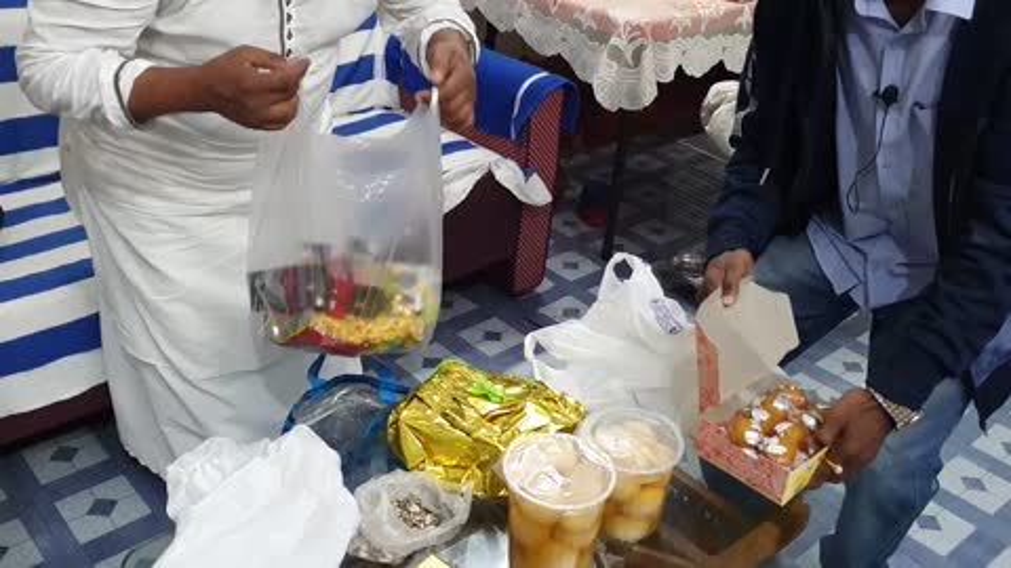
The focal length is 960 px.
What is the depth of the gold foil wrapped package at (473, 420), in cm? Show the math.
Endpoints: (386, 434), (583, 408)
Real size ≈ 24.2 cm
Size in pixels = √((583 - 386)² + (434 - 408)²) = 199 px
Distance = focal length · real size / size in pixels = 960 · 24.2 / 199 = 116.7 cm
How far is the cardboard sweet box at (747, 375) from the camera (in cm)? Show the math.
Endpoints: (741, 284), (791, 500)
Real size ≈ 26.6 cm
Size in pixels = √((791 - 741)² + (500 - 284)²) = 222 px
Distance = focal length · real size / size in pixels = 960 · 26.6 / 222 = 115.0 cm
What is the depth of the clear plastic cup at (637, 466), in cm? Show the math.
Endpoints: (631, 407), (632, 543)
Real size ≈ 15.5 cm
Size in pixels = √((632 - 631)² + (543 - 407)²) = 136 px
Distance = focal length · real size / size in pixels = 960 · 15.5 / 136 = 109.4 cm
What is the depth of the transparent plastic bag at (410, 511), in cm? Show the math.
Endpoints: (354, 497), (472, 497)
Real size ≈ 13.0 cm
Size in pixels = 472 - 354 = 118 px
Distance = focal length · real size / size in pixels = 960 · 13.0 / 118 = 105.8 cm
